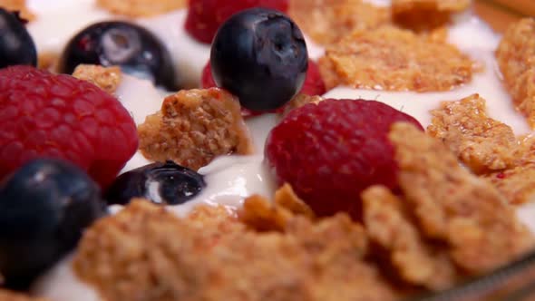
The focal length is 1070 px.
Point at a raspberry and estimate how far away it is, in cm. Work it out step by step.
Position in the image: (335, 151)
Endpoints: (274, 169), (421, 128)
Size in pixels = √((421 − 274)² + (169 − 128)²) = 153 px
Actual size ≈ 1.9 cm
Depth = focal length × actual size ÷ size in pixels = 1070 × 1.9 ÷ 153 = 13.3 cm
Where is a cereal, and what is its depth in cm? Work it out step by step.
Position in the image: (395, 63)
Endpoints: (321, 59), (473, 66)
Size in pixels = √((473 − 321)² + (66 − 59)²) = 152 px
Actual size ≈ 2.4 cm
Depth = focal length × actual size ÷ size in pixels = 1070 × 2.4 ÷ 152 = 16.9 cm
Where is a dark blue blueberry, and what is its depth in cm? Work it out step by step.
Position in the image: (121, 52)
Endpoints: (69, 42), (171, 62)
Size in pixels = √((171 − 69)² + (62 − 42)²) = 104 px
Actual size ≈ 1.7 cm
Depth = focal length × actual size ÷ size in pixels = 1070 × 1.7 ÷ 104 = 17.5 cm
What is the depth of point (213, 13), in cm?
17.6
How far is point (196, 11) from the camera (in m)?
0.179
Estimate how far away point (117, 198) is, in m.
0.138
